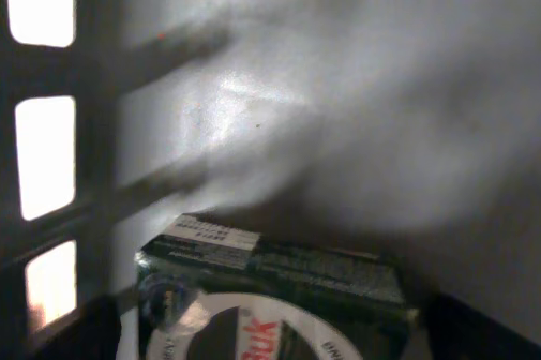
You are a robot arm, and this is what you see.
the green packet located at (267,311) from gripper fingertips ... 2.0 centimetres
